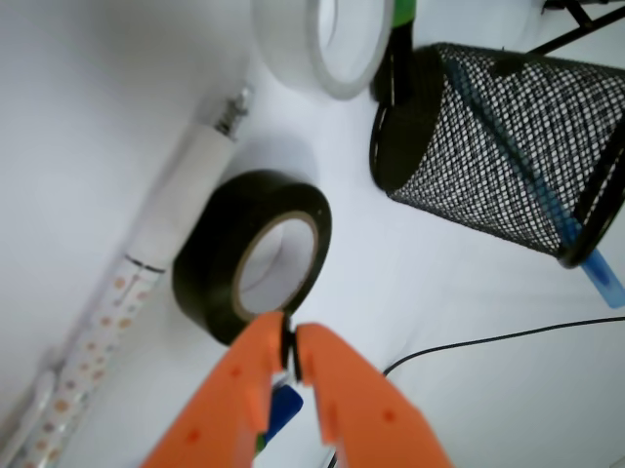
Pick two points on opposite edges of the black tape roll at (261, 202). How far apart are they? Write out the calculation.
Real size ≈ 5.5 cm
Opposite edges: (210, 332), (296, 180)
Size in pixels = √((296 − 210)² + (332 − 180)²) = 175 px
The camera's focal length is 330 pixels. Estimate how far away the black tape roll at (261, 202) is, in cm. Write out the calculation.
Depth = focal length × real size ÷ size in pixels = 330 × 5.5 ÷ 175 = 10.4 cm
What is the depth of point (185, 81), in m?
0.081
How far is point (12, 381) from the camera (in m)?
0.074
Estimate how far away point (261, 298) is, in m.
0.131
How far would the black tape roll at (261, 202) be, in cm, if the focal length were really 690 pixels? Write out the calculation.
Depth = focal length × real size ÷ size in pixels = 690 × 5.5 ÷ 175 = 21.7 cm
